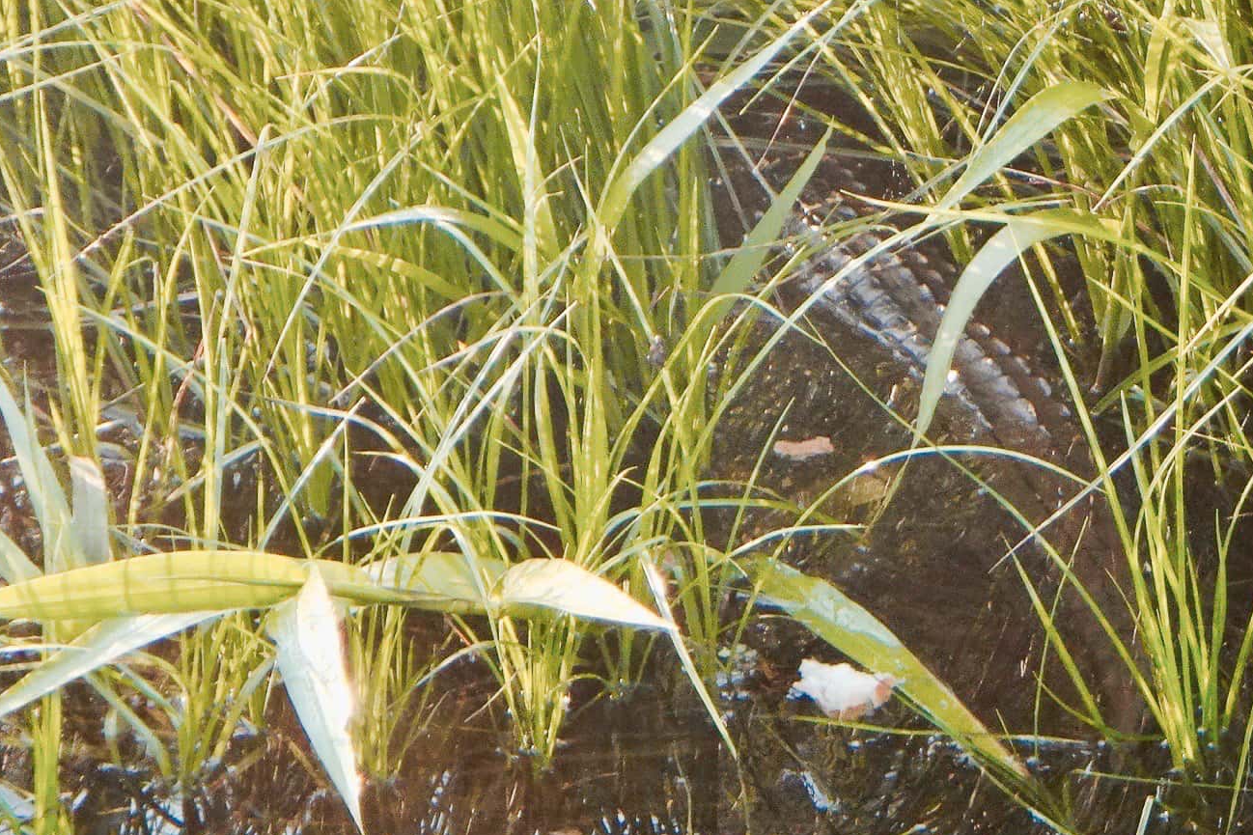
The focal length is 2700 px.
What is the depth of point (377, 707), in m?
1.531
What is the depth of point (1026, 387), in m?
1.873
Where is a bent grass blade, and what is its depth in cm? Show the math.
Location: (879, 654)
Endpoints: (749, 560), (1030, 775)
Apparent size = √((1030 - 749)² + (775 - 560)²) = 354 px
Actual size ≈ 20.2 cm
Depth = focal length × actual size / apparent size = 2700 × 20.2 / 354 = 154.1 cm
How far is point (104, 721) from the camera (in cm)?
155.4
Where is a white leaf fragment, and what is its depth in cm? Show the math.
Location: (320, 682)
Endpoints: (308, 571), (357, 827)
Apparent size = √((357 - 308)² + (827 - 571)²) = 261 px
Actual size ≈ 13.2 cm
Depth = focal length × actual size / apparent size = 2700 × 13.2 / 261 = 136.6 cm
